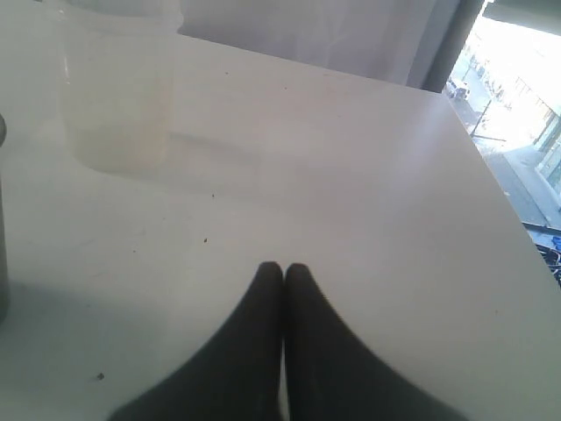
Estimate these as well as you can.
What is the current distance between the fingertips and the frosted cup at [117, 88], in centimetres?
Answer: That's about 26.9 cm.
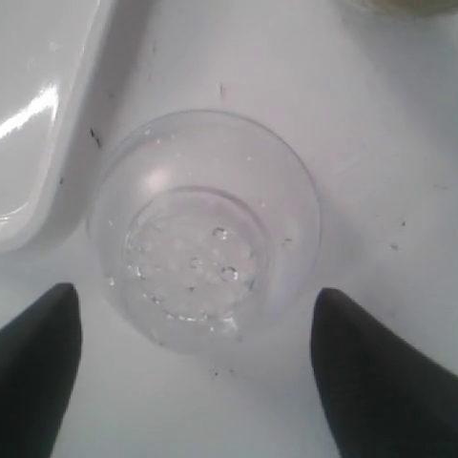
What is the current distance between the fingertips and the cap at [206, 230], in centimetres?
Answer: That's about 6.5 cm.
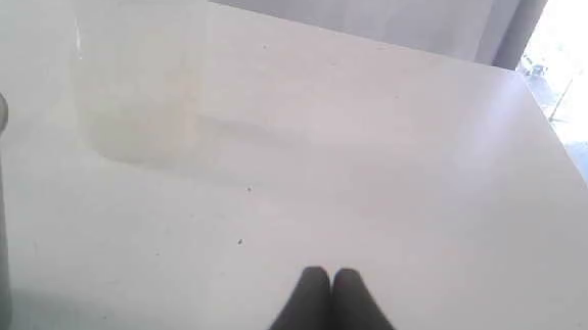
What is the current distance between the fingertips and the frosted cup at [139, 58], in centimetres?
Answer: That's about 26.8 cm.
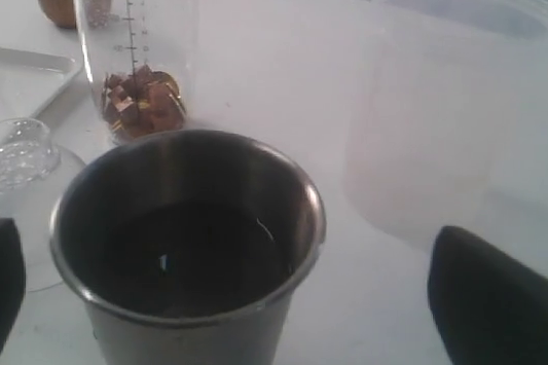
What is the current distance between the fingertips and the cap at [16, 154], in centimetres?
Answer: That's about 21.6 cm.
